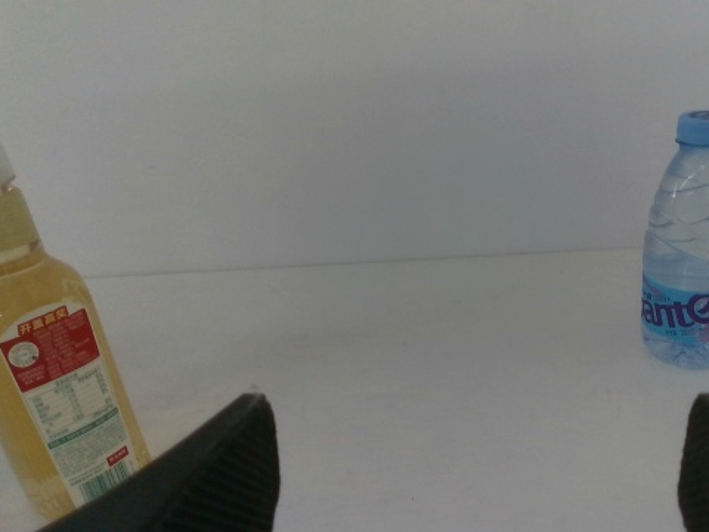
Figure out the distance from the fingertips to the yellow bottle @ [39, 368].
[A] 26.7 cm
[B] 46.5 cm
-> A
